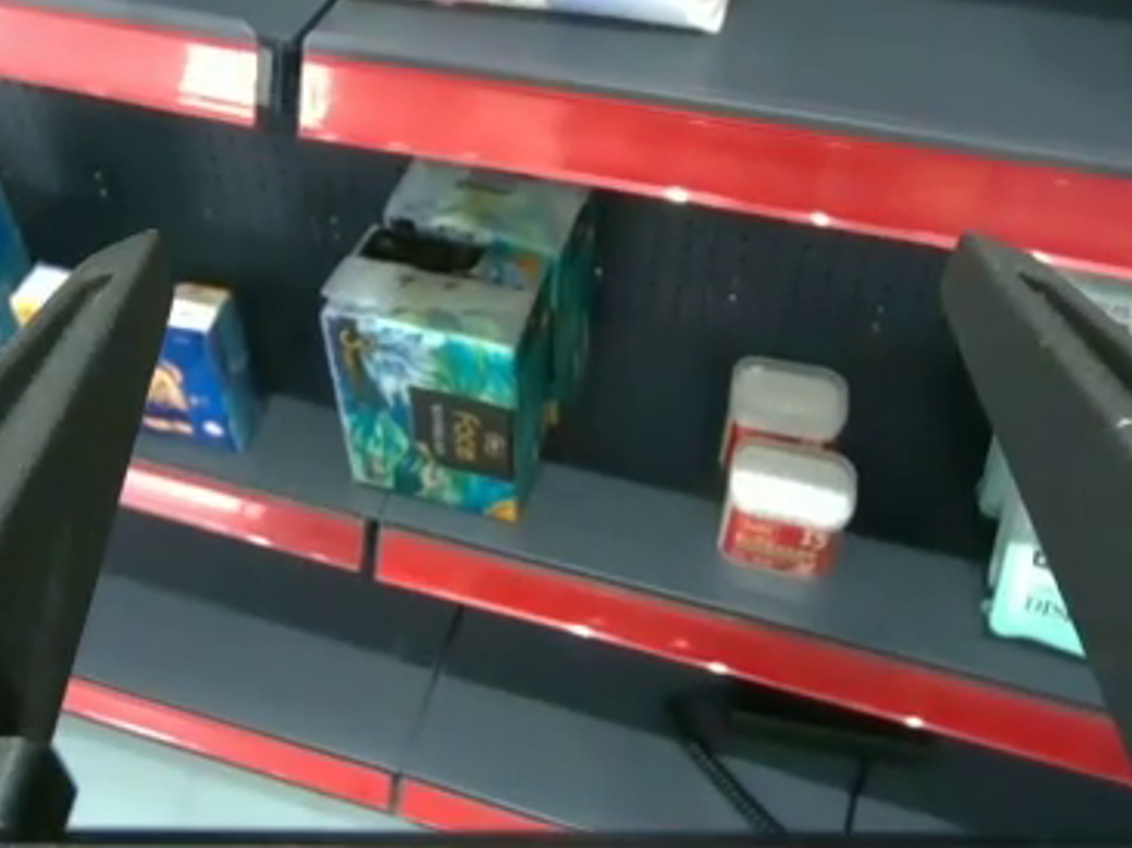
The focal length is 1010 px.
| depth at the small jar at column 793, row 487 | 67.3 cm |
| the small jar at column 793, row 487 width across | 7.8 cm |
